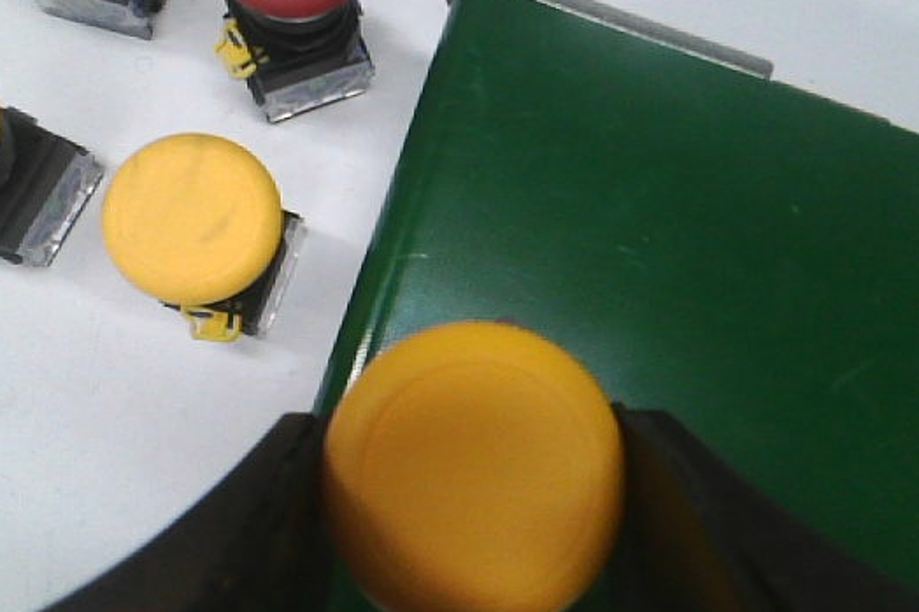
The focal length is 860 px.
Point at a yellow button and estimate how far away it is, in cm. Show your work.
Pixel: (472, 476)
Endpoints: (325, 480), (621, 480)
Span in the image = 621 - 325 = 296 px
Actual span ≈ 3.8 cm
Distance from the camera = focal length × actual span / span in the image = 860 × 3.8 / 296 = 11.0 cm
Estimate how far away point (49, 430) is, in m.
0.247
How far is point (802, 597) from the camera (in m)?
0.074
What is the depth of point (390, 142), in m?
0.272
